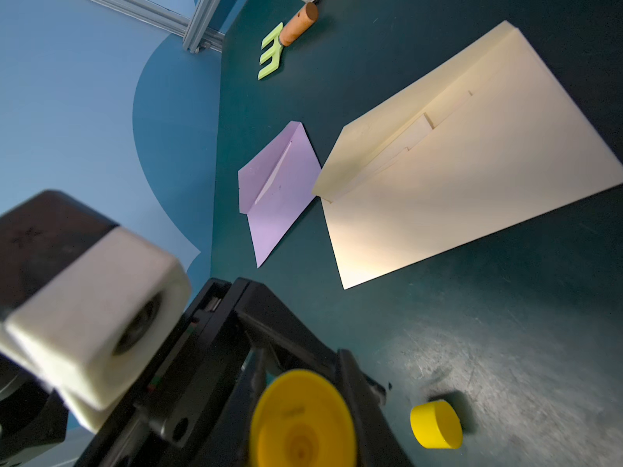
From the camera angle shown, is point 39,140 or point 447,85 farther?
point 39,140

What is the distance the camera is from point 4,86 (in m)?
0.458

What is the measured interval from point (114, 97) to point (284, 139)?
0.480 m

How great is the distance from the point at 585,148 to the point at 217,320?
0.724ft

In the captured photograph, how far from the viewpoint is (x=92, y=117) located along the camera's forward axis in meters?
0.542

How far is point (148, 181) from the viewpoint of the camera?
611mm

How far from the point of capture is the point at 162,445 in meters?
0.101

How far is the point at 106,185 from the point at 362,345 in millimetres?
632

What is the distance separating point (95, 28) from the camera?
1.753 ft

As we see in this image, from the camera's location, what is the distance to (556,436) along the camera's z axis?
0.558 ft

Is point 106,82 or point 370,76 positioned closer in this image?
point 370,76

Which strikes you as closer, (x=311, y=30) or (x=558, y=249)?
(x=558, y=249)

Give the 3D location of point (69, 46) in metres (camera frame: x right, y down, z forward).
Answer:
(-0.528, -0.380, 0.510)

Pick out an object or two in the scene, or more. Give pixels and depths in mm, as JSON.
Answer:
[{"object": "cream envelope", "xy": [465, 181], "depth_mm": 206}, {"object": "yellow disc", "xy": [303, 421], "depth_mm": 76}]

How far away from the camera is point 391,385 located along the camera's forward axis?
0.255m

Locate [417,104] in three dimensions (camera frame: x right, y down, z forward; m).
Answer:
(0.091, -0.104, 0.228)

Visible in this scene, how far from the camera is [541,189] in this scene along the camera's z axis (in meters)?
0.173

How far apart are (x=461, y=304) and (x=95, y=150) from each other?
727 millimetres
